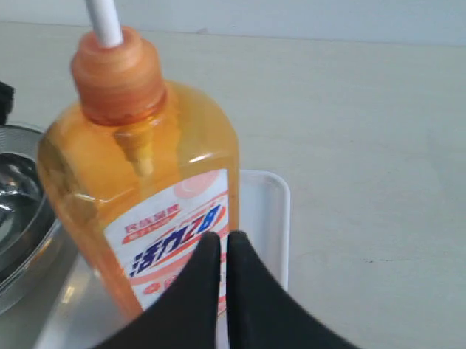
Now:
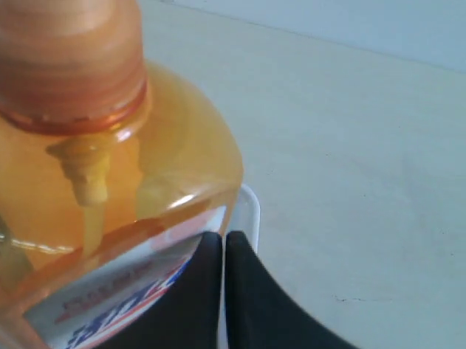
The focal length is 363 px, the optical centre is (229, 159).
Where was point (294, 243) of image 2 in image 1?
[323, 218]
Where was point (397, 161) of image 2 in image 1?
[420, 138]
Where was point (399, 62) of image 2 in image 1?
[420, 47]
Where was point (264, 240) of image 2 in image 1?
[296, 218]
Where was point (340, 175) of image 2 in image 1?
[364, 157]
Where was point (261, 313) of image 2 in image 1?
on the gripper
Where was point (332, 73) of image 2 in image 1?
[353, 67]
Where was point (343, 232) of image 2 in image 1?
[369, 205]
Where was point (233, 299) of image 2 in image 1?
on the gripper
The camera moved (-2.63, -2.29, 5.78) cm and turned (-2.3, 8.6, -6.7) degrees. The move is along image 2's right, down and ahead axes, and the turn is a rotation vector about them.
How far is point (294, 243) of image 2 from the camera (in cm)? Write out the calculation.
In image 1: (323, 218)
Lens distortion: small
Corrected for the turn = (323, 218) rotated by (2.3, -8.6, 6.7) degrees = (260, 209)
Parallax in x = 260 - 294 = -34 px
Pixels from centre = 260 - 229 = 31 px
Depth = (focal length * move right - pixels from centre * move ahead) / parallax = (363 * (-2.63) - 31 * 5.78) / (-34) = (-954.69 - 179.18) / (-34) = -1133.87 / (-34) = 33.3 cm
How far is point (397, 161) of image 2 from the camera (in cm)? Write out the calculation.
In image 1: (420, 138)
Lens distortion: small
Corrected for the turn = (420, 138) rotated by (2.3, -8.6, 6.7) degrees = (357, 143)
Parallax in x = 357 - 397 = -40 px
Pixels from centre = 357 - 229 = 128 px
Depth = (focal length * move right - pixels from centre * move ahead) / parallax = (363 * (-2.63) - 128 * 5.78) / (-40) = (-954.69 - 739.84) / (-40) = -1694.53 / (-40) = 42.4 cm
